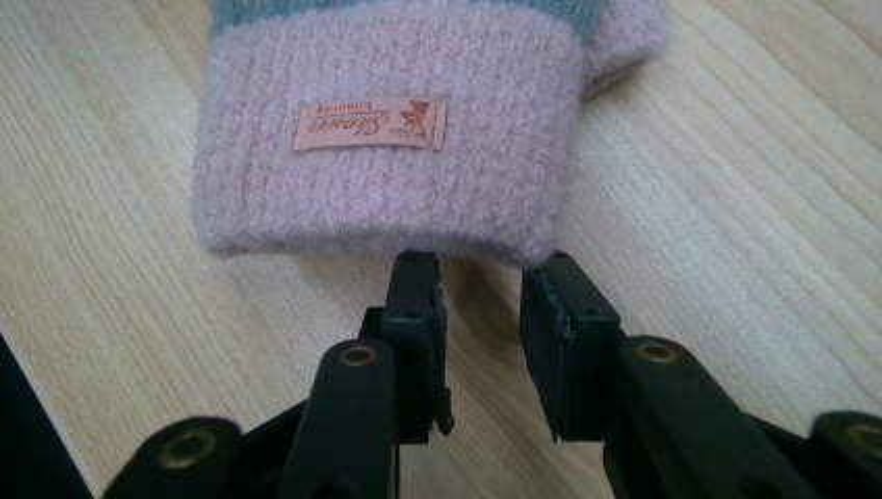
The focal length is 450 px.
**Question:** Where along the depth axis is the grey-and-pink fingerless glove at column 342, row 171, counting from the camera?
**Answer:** about 3.5in

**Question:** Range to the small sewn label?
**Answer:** about 3.6in

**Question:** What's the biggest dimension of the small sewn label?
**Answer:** about 1.2in

